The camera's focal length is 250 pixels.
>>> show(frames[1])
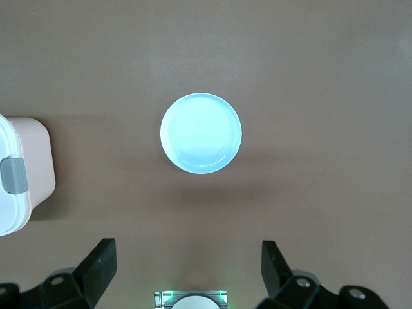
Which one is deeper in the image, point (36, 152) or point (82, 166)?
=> Point (82, 166)
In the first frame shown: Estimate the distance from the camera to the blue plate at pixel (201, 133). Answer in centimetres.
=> 58.0 cm
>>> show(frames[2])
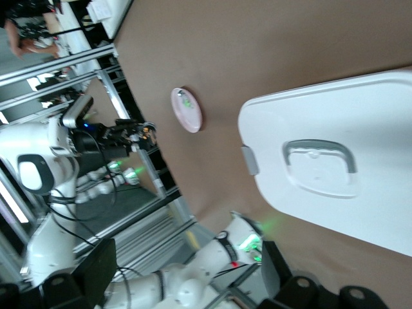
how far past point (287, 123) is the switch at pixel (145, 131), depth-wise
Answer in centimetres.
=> 14.5 cm
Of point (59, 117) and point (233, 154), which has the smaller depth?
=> Point (59, 117)
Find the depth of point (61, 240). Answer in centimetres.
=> 59.7 cm
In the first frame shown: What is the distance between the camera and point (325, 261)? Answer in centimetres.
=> 66.2 cm
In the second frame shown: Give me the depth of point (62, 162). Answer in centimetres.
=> 51.6 cm
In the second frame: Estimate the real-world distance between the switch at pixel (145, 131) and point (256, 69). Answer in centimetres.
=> 29.7 cm
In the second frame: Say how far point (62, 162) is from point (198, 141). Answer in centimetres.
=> 58.8 cm
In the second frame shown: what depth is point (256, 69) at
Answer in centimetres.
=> 59.2 cm
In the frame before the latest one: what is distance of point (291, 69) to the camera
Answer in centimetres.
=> 55.6 cm
